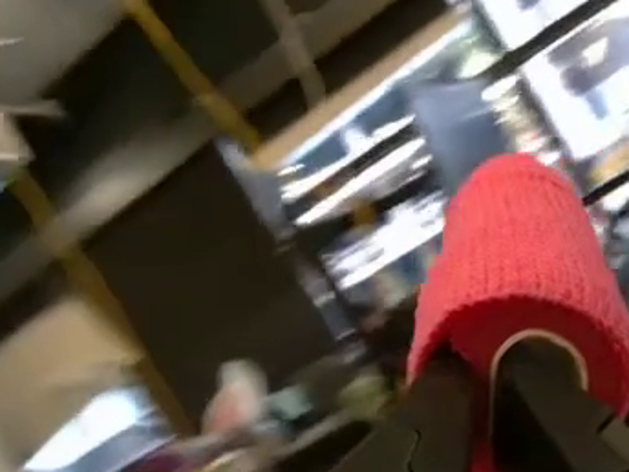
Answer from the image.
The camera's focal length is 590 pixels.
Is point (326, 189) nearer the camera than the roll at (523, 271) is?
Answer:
No.
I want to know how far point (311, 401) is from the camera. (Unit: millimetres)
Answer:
About 2526 mm.
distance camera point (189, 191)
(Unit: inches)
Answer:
About 152.0 in.
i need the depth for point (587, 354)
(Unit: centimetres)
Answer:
About 9.3 cm.
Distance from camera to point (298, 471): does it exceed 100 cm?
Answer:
Yes.
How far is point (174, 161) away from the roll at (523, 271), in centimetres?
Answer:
About 388.5 cm.
